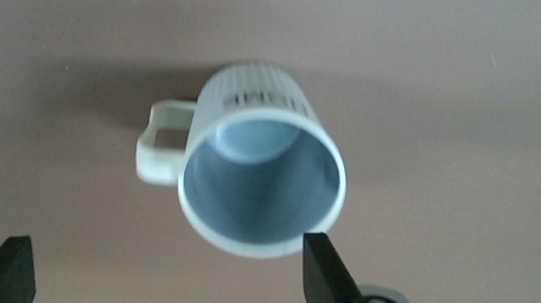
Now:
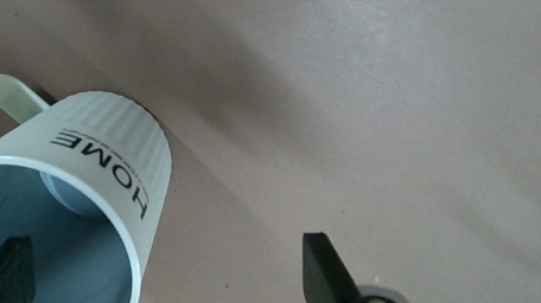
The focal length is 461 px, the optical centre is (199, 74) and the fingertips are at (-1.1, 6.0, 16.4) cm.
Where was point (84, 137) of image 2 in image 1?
[238, 93]
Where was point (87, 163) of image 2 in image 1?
[253, 103]
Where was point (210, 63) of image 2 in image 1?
[273, 1]
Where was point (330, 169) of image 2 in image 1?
[405, 12]
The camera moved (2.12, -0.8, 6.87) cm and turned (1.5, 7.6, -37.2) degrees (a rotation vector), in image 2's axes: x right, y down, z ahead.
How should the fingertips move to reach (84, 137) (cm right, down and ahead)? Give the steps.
Same point in image 1: (238, 93)
Lens distortion: small
Corrected for the turn = (238, 93) rotated by (-1.5, -7.6, 37.2) degrees = (158, 105)
Shift in x = 158 - 84 = 74 px
Pixels from centre = 158 - 199 = -41 px
Depth = (focal length × move right - pixels from centre × move ahead) / shift = (461 × 2.12 - (-41) × 6.87) / 74 = (977.32 - (-281.67)) / 74 = 1258.99 / 74 = 17.0 cm
Right of the camera = (x - centre x) × depth / focal length = (84 - 199) × 17.0 / 461 = -4.2 cm
Down from the camera = (y - centre y) × depth / focal length = (137 - 74) × 17.0 / 461 = 2.3 cm
Offset = (right, down, depth) - fingertips = (-4.2, 2.3, 17.0) - (-1.1, 6.0, 16.4) = (-3.1, -3.7, 0.6) cm
Between the fingers? no
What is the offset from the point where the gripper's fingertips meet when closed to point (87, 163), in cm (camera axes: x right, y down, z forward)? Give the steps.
Same point in image 1: (253, 103)
Lens distortion: small
Corrected for the turn = (253, 103) rotated by (-1.5, -7.6, 37.2) degrees = (164, 122)
Shift in x = 164 - 87 = 77 px
Pixels from centre = 164 - 199 = -35 px
Depth = (focal length × move right - pixels from centre × move ahead) / shift = (461 × 2.12 - (-35) × 6.87) / 77 = (977.32 - (-240.45)) / 77 = 1217.77 / 77 = 15.8 cm
Right of the camera = (x - centre x) × depth / focal length = (87 - 199) × 15.8 / 461 = -3.8 cm
Down from the camera = (y - centre y) × depth / focal length = (163 - 74) × 15.8 / 461 = 3.1 cm
Offset = (right, down, depth) - fingertips = (-3.8, 3.1, 15.8) - (-1.1, 6.0, 16.4) = (-2.7, -2.9, -0.6) cm
Between the fingers? no
